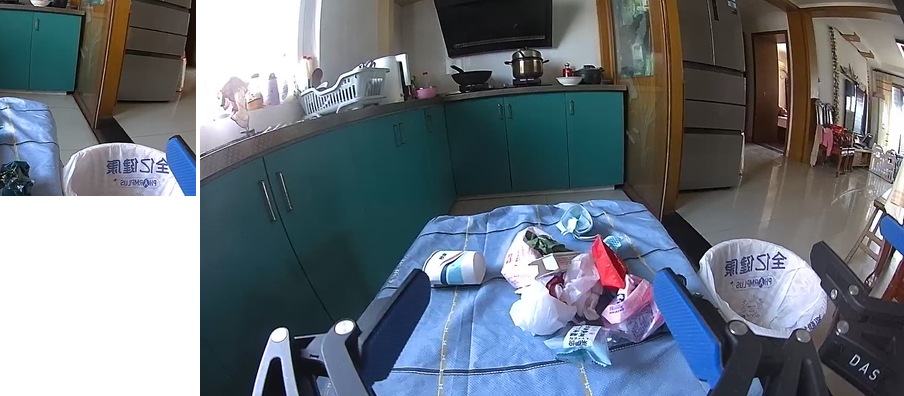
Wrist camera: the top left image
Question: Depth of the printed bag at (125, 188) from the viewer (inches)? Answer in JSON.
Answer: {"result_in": 21.2}

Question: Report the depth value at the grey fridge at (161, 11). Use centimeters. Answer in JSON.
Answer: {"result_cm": 188.1}

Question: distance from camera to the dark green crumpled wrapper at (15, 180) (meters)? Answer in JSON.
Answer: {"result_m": 0.278}

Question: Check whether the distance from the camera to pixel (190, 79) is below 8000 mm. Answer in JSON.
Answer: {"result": true}

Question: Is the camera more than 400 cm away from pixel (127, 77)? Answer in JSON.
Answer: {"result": false}

